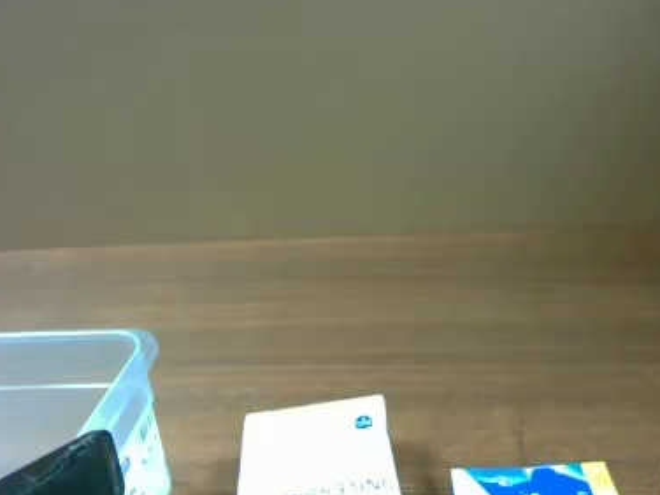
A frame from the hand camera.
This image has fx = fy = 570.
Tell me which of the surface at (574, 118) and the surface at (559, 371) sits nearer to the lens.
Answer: the surface at (559, 371)
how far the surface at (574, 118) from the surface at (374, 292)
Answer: 273 millimeters
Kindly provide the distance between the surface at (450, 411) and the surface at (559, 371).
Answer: 91 millimeters
